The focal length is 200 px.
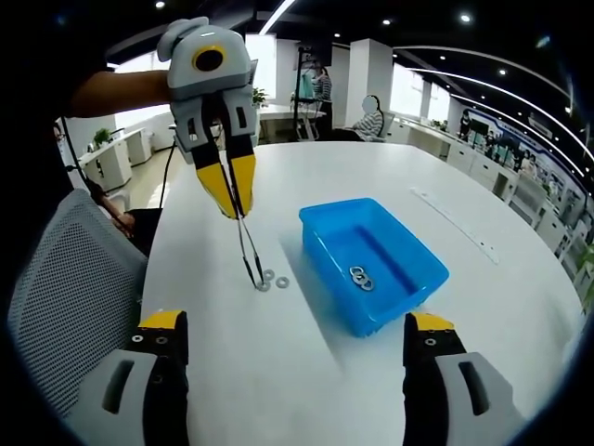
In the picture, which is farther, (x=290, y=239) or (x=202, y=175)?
(x=290, y=239)

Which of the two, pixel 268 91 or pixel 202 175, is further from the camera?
pixel 268 91

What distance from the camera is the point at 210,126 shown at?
14.8 centimetres

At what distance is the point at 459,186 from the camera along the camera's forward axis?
533 millimetres

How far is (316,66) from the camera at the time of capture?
1369mm

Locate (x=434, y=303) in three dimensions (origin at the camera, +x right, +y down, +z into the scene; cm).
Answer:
(17.5, 9.8, 19.3)

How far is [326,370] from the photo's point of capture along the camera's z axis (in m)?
0.142

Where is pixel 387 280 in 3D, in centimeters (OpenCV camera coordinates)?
(11.3, 6.7, 22.4)

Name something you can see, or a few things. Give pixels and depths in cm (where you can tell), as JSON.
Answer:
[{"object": "mesh office chair", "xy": [65, 279]}, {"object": "blue container", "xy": [371, 256], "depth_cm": 25.7}]

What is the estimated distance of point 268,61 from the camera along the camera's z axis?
299.4 centimetres

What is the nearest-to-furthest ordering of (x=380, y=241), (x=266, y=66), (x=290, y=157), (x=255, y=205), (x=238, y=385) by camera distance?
(x=238, y=385), (x=380, y=241), (x=255, y=205), (x=290, y=157), (x=266, y=66)

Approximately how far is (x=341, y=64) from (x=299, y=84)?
3084 mm

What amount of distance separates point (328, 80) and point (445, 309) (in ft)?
6.916

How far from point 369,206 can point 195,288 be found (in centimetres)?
26.6

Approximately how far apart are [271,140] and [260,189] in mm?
2655

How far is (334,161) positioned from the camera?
568 millimetres

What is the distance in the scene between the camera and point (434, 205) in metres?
0.390

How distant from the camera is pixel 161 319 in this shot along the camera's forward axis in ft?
0.269
